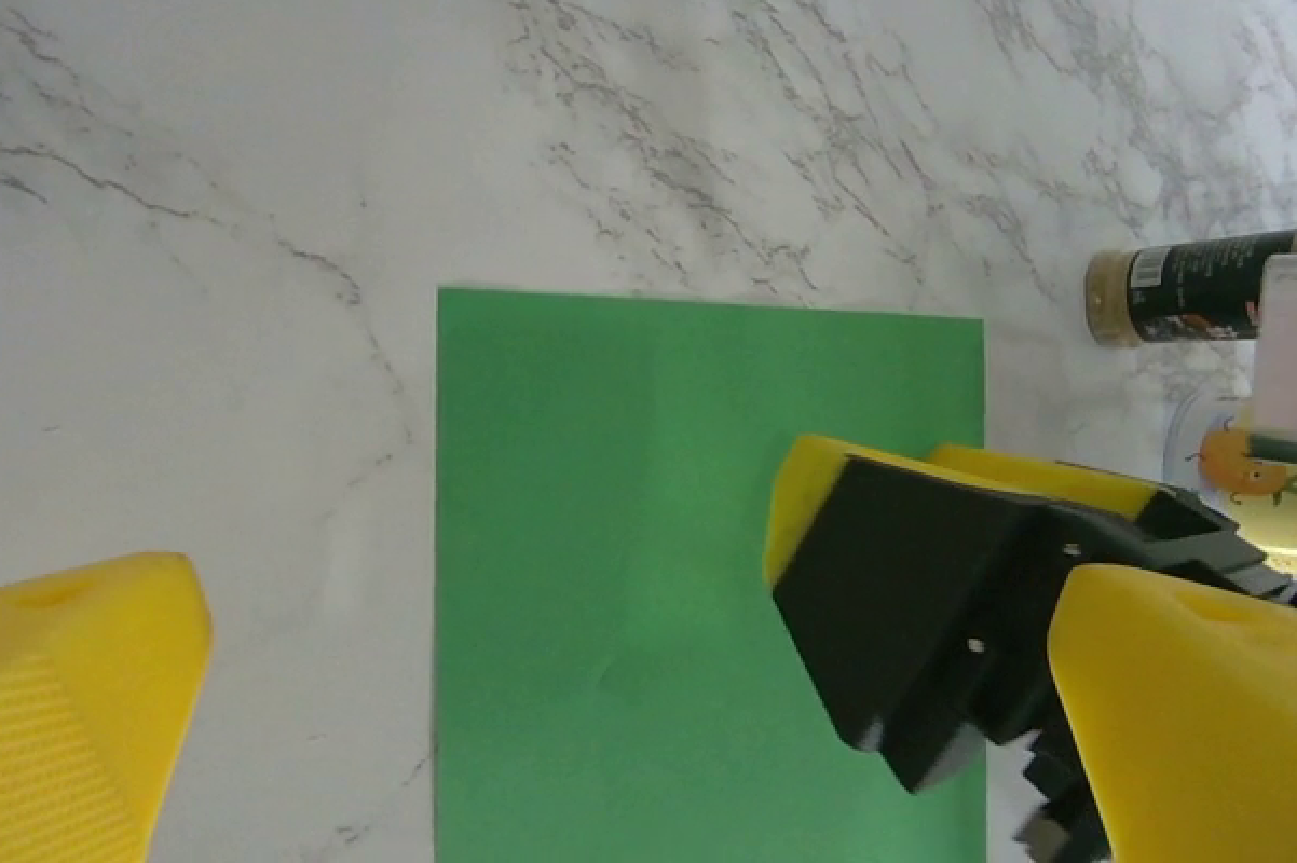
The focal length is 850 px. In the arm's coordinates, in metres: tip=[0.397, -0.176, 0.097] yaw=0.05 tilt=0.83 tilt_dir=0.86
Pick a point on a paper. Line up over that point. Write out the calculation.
Paper: at (631, 717)
Spot straight below the gripper: (365, 509)
Error right in the picture ≈ 0.064 m
Error up in the picture ≈ -0.054 m
Picture right, in the arm's axes = (cos(yaw), sin(yaw)) = (cos(0.05), sin(0.05)) = (0.999, 0.050)
Picture up, in the arm's axes = (-sin(yaw), cos(yaw)) = (-0.050, 0.999)
Move = error right · picture right + error up · picture up = 0.064 · (0.999, 0.050) + (-0.054) · (-0.050, 0.999) = (0.067, -0.051) m
Target = tip + move = (0.397, -0.176) + (0.067, -0.051) = (0.464, -0.227) m
Length of the move = √(0.067² + (-0.051)²) = 0.084 m
Lined up already (within 0.02 m)? 0.084 ≥ 0.02, so no
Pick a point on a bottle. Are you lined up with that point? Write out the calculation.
Bottle: at (1177, 292)
Spot straight below the gripper: (365, 509)
Error right in the picture ≈ 0.276 m
Error up in the picture ≈ 0.059 m
Picture right, in the arm's axes = (cos(yaw), sin(yaw)) = (cos(0.05), sin(0.05)) = (0.999, 0.050)
Picture up, in the arm's axes = (-sin(yaw), cos(yaw)) = (-0.050, 0.999)
Move = error right · picture right + error up · picture up = 0.276 · (0.999, 0.050) + 0.059 · (-0.050, 0.999) = (0.273, 0.073) m
Target = tip + move = (0.397, -0.176) + (0.273, 0.073) = (0.670, -0.103) m
Length of the move = √(0.273² + 0.073²) = 0.283 m
Lined up (within 0.02 m)? 0.283 ≥ 0.02, so no
